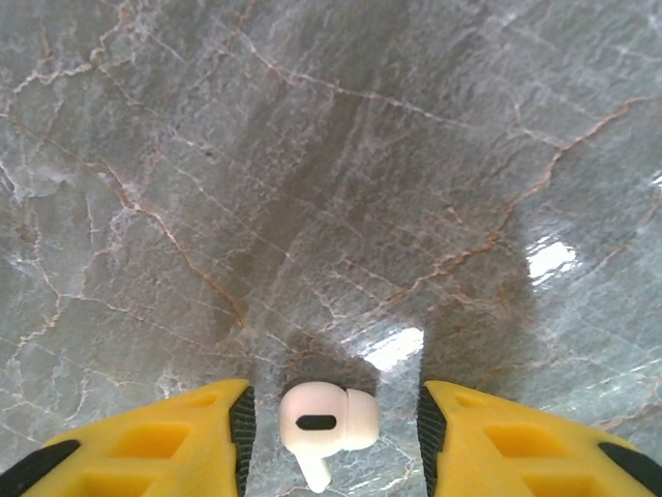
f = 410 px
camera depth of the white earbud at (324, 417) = 82 millimeters.
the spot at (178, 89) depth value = 70 millimeters.
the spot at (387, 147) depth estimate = 70 millimeters.
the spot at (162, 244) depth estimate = 83 millimeters.
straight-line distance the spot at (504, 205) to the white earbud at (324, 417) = 54 millimeters.
